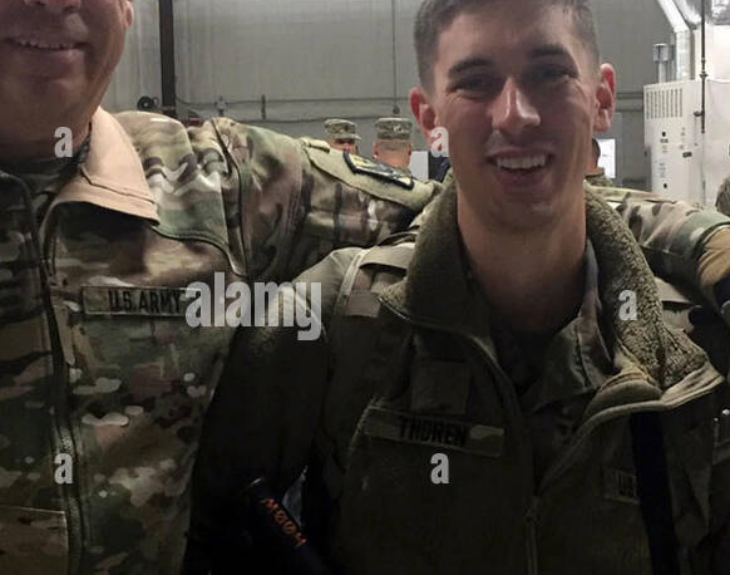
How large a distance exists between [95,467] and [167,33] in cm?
894

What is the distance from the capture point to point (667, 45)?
9293mm

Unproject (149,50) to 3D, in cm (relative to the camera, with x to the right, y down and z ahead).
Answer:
(-195, -213, 1001)

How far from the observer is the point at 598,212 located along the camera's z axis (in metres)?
1.53

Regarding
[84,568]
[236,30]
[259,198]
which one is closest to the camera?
[84,568]

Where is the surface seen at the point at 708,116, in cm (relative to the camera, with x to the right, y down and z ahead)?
(224, -111, 765)

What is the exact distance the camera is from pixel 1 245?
133 centimetres

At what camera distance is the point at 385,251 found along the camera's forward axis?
153cm

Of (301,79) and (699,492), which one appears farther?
(301,79)

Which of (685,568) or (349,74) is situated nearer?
(685,568)

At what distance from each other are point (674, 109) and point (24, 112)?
7.21 meters

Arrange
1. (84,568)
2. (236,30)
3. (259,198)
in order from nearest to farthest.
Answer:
(84,568)
(259,198)
(236,30)

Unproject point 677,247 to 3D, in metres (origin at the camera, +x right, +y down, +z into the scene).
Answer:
(0.42, -0.05, 1.55)

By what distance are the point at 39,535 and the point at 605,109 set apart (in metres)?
0.92

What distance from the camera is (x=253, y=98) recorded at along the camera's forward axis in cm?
1023

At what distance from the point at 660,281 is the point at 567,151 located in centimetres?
25

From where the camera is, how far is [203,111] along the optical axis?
33.1ft

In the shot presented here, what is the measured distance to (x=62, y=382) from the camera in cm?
133

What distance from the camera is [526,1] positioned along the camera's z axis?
4.76ft

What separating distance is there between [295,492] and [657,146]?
7.08 m

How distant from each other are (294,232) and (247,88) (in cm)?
885

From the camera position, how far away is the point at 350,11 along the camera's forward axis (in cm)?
1026
